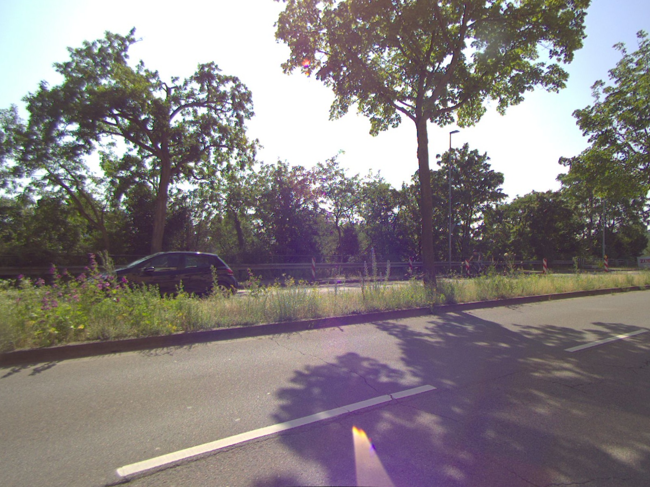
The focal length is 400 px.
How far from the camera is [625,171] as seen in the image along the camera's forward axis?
18.9m

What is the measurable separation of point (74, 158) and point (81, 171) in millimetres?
770

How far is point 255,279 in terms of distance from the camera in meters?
9.08

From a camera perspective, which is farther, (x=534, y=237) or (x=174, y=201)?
(x=534, y=237)

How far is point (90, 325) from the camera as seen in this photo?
667cm

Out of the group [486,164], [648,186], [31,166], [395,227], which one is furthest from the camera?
[486,164]

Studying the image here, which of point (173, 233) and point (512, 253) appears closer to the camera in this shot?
point (173, 233)

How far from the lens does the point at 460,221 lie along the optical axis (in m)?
37.5

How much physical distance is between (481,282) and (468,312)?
2.13 m

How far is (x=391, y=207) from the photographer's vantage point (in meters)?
29.1

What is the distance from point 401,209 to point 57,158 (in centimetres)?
2197

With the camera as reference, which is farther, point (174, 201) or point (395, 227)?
point (395, 227)

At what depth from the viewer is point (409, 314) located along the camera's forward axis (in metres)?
8.57

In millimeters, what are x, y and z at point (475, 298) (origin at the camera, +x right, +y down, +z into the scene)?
(3858, 1352, 10177)

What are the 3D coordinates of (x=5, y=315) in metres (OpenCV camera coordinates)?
(-4.02, 0.87, 5.13)

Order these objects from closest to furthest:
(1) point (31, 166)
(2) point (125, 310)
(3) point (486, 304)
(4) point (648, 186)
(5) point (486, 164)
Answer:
1. (2) point (125, 310)
2. (3) point (486, 304)
3. (1) point (31, 166)
4. (4) point (648, 186)
5. (5) point (486, 164)

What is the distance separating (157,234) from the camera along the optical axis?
19.5 meters

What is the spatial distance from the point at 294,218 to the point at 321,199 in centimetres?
726

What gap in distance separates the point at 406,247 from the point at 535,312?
2556 centimetres

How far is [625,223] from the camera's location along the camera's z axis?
52.9 metres

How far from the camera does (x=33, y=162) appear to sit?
16.3 metres

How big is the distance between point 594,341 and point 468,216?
3075 centimetres

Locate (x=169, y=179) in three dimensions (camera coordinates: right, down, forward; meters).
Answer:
(-8.65, -3.39, 22.44)
